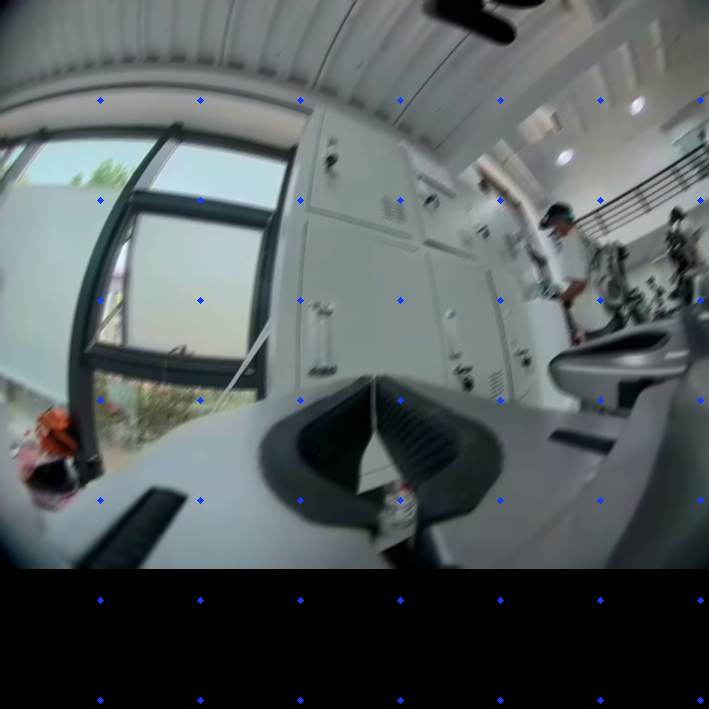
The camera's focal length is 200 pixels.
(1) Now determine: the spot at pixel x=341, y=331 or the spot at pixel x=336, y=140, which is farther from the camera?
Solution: the spot at pixel x=336, y=140
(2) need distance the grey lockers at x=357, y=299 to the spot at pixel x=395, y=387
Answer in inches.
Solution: 9.6 in
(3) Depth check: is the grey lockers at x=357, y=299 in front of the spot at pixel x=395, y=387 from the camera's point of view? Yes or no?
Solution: no
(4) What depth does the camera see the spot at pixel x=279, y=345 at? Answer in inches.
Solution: 10.1 in
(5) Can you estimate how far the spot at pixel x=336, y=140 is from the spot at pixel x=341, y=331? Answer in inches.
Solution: 19.0 in
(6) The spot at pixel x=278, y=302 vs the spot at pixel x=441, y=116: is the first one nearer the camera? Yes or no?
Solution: yes
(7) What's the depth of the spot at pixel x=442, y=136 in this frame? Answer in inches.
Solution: 56.8 in
